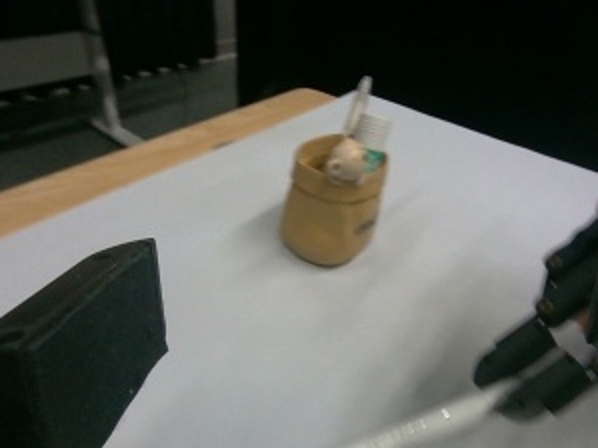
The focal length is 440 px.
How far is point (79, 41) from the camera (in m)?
1.54
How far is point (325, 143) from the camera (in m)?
0.35
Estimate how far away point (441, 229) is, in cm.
40.4
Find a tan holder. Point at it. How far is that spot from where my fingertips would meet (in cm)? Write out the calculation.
Where the fingertips would meet: at (370, 269), depth ≈ 11.4 cm
Tan holder: at (329, 217), depth ≈ 31.7 cm
Forward = object depth - fingertip depth = 31.7 - 11.4 = 20.3 cm
Right of the fingertips ≈ -1.3 cm
Down from the fingertips ≈ -2.5 cm
Distance = √(forward² + right² + down²) = √(20.3² + (-1.3)² + (-2.5)²) = 20.5 cm
